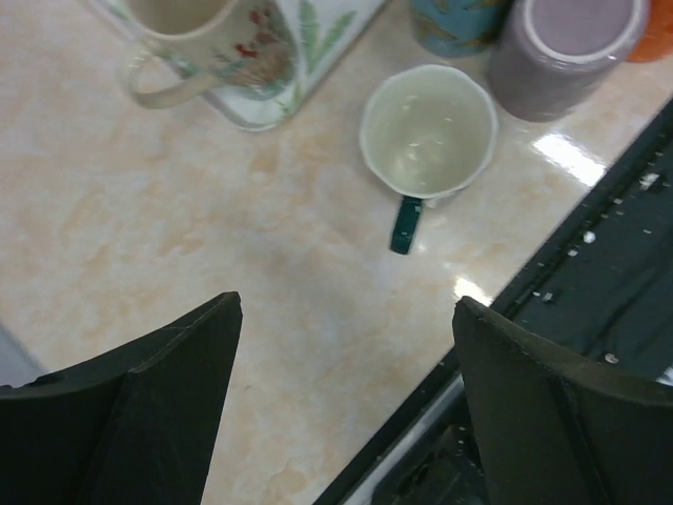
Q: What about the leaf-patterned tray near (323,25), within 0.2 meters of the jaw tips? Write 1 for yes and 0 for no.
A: 0
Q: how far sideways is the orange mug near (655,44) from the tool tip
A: Right by 0.236 meters
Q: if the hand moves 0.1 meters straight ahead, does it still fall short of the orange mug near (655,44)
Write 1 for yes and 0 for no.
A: 1
